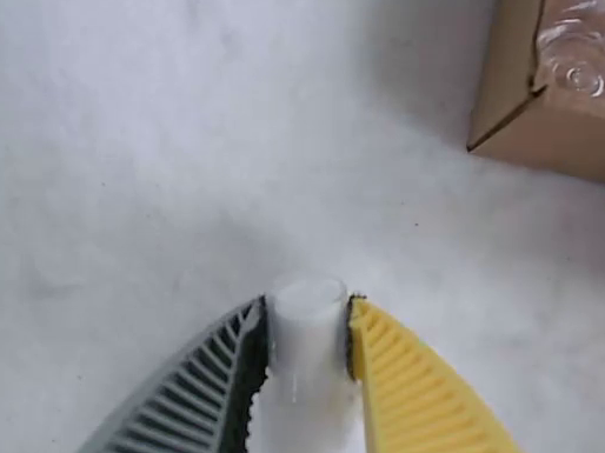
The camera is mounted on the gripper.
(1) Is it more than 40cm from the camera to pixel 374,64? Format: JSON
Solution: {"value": false}
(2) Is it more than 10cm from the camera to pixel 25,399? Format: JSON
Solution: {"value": true}
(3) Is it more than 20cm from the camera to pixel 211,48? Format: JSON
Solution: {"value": false}
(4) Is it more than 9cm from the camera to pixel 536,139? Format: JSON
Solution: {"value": true}
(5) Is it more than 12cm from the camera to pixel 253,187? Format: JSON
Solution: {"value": true}
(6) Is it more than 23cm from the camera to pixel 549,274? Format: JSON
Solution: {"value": false}
